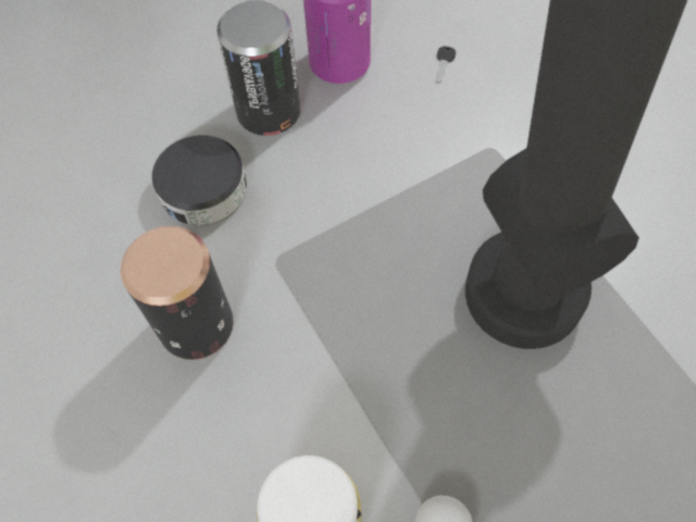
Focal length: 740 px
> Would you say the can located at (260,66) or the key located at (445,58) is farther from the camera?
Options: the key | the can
the key
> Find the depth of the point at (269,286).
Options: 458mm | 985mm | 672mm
672mm
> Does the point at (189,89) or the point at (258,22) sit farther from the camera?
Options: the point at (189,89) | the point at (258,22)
the point at (189,89)
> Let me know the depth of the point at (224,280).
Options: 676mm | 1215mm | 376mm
676mm
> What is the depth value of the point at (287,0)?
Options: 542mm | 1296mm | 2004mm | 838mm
838mm
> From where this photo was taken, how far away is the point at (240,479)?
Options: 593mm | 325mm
593mm
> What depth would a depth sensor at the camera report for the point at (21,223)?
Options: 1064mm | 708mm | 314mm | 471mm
708mm
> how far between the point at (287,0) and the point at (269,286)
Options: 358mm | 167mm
358mm
